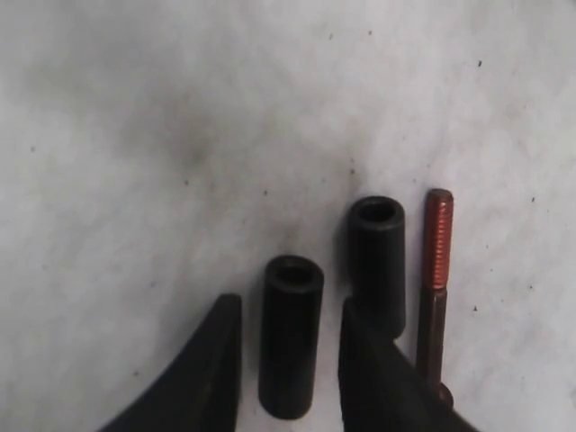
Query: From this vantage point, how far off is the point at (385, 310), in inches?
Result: 4.5 in.
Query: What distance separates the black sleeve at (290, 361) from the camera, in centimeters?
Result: Close to 10.9 cm.
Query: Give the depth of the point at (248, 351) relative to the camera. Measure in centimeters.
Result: I'd estimate 12.2 cm.
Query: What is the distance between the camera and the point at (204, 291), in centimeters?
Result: Its depth is about 11.6 cm.
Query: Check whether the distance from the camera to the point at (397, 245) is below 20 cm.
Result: yes
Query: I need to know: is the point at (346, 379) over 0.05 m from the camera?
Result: yes
